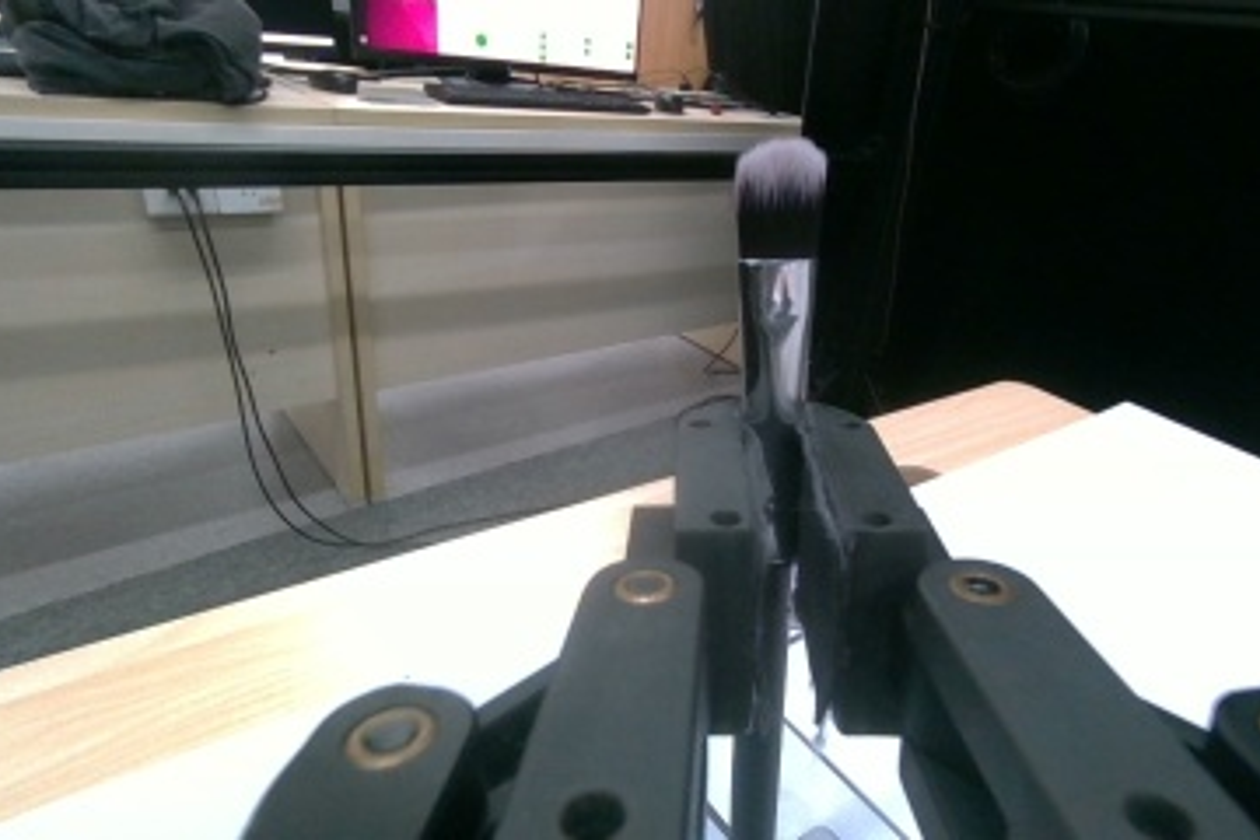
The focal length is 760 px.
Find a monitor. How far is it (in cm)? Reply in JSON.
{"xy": [533, 36], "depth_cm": 161.9}
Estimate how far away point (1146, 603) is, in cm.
39.5
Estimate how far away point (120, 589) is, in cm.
123.3
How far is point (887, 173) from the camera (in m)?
1.45
